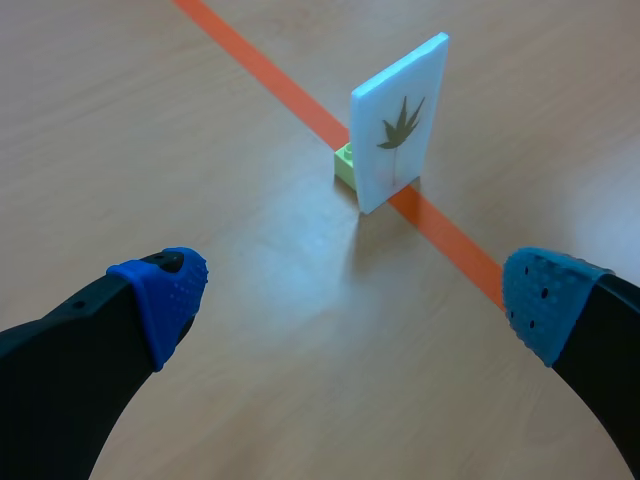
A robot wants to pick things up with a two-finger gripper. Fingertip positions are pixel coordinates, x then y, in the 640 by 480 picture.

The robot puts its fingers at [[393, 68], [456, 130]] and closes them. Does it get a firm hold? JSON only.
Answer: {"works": true}

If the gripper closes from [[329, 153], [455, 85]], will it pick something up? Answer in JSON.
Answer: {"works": true}

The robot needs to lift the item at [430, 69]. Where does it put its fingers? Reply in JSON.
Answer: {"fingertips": [[334, 163], [447, 76]]}

